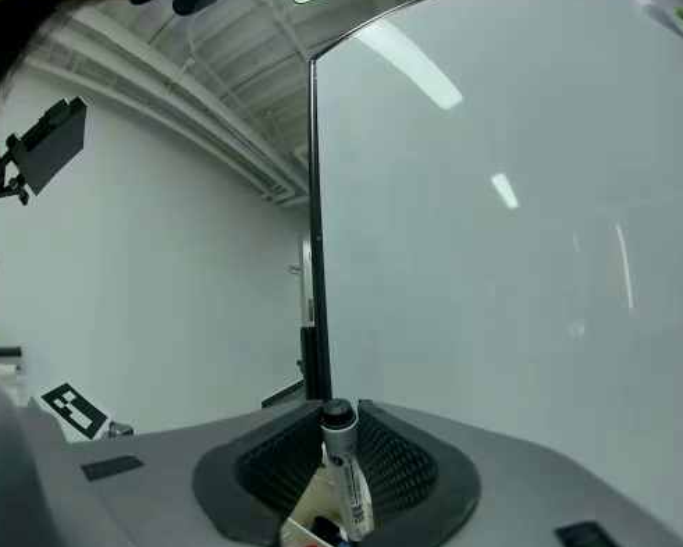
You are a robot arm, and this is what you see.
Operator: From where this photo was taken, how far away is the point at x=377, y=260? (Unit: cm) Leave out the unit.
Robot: 22.3
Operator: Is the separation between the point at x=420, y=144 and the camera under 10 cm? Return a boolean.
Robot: false
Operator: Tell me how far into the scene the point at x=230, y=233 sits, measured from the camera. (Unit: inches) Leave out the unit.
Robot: 68.4
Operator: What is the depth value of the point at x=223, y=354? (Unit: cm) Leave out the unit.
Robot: 143.8
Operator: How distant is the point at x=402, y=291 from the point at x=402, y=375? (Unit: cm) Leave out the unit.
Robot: 8.3
